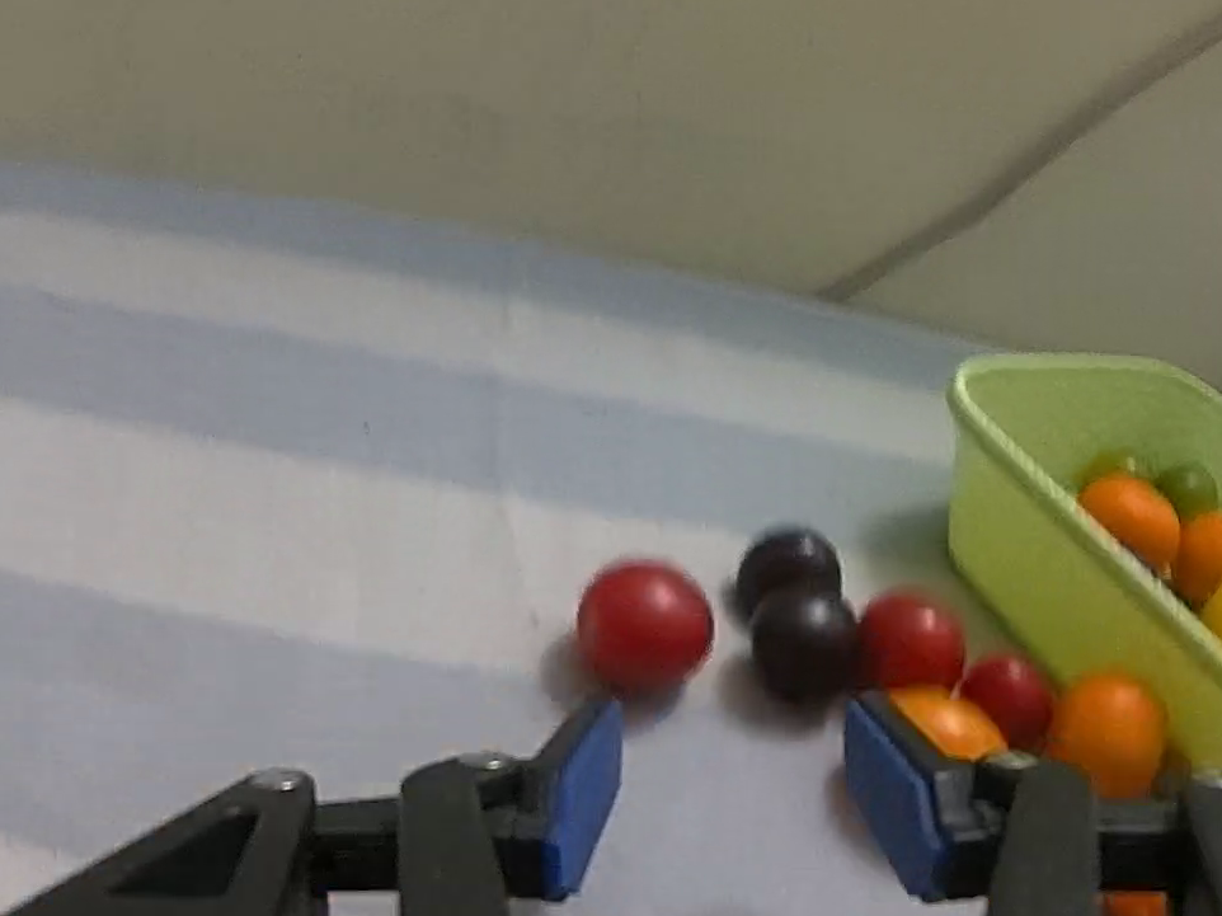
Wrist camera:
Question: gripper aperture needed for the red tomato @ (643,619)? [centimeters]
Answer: about 3.0 centimeters

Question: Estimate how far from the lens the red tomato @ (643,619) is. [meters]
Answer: about 0.200 meters

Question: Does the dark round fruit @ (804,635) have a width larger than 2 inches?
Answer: no

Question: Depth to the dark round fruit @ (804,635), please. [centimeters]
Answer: about 21.6 centimeters

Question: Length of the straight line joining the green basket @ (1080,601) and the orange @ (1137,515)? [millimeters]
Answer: about 72 millimeters

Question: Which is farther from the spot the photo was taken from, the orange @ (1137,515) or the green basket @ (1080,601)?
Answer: the orange

